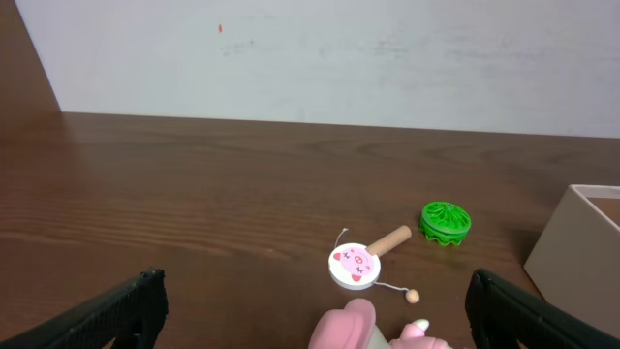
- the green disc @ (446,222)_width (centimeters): 5.0
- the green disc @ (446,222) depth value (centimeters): 34.0
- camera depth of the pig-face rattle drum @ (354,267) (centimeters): 30.1
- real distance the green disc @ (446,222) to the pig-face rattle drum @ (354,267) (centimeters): 11.8
